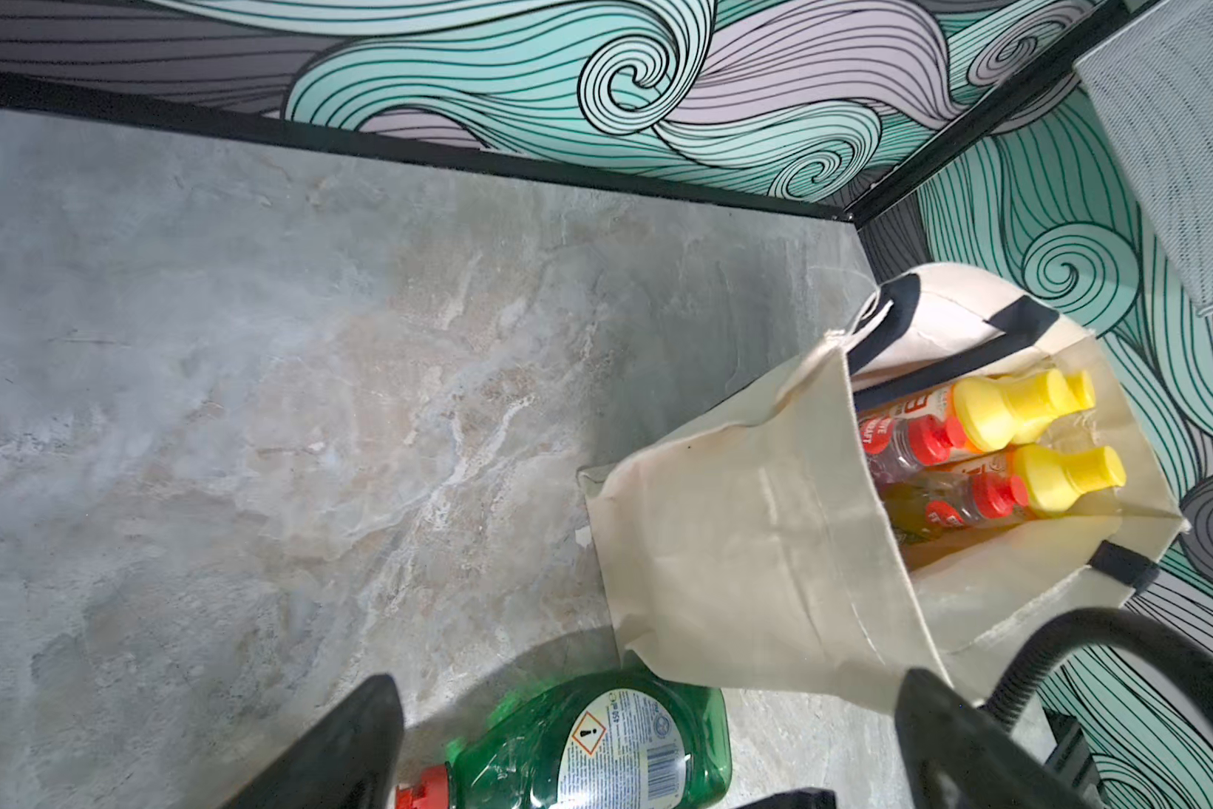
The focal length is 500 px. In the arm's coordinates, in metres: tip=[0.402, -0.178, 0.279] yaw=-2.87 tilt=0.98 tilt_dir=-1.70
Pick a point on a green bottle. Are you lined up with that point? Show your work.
Green bottle: pixel (610, 755)
Where the gripper would land if it went straight down: (431, 649)
Error right in the picture ≈ 0.107 m
Error up in the picture ≈ -0.057 m
Picture right, in the arm's axes = (cos(yaw), sin(yaw)) = (cos(-2.87), sin(-2.87)) = (-0.963, -0.268)
Picture up, in the arm's axes = (-sin(yaw), cos(yaw)) = (0.268, -0.963)
Move = error right * picture right + error up * picture up = 0.107 * (-0.963, -0.268) + (-0.057) * (0.268, -0.963) = (-0.118, 0.026) m
Target = tip + move = (0.402, -0.178) + (-0.118, 0.026) = (0.284, -0.152) m
Distance to move = sqrt((-0.118)^2 + 0.026^2) = 0.121 m
Lined up (within 0.02 m)? 0.121 >= 0.02, so no
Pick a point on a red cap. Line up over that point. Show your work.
Red cap: pixel (999, 493)
Where the gripper would land if it went straight down: (431, 649)
Error right in the picture ≈ 0.328 m
Error up in the picture ≈ 0.089 m
Picture right, in the arm's axes = (cos(yaw), sin(yaw)) = (cos(-2.87), sin(-2.87)) = (-0.963, -0.268)
Picture up, in the arm's axes = (-sin(yaw), cos(yaw)) = (0.268, -0.963)
Move = error right * picture right + error up * picture up = 0.328 * (-0.963, -0.268) + 0.089 * (0.268, -0.963) = (-0.292, -0.174) m
Target = tip + move = (0.402, -0.178) + (-0.292, -0.174) = (0.110, -0.352) m
Distance to move = sqrt((-0.292)^2 + (-0.174)^2) = 0.340 m
Lined up before the move (within 0.02 m)? 0.340 >= 0.02, so no
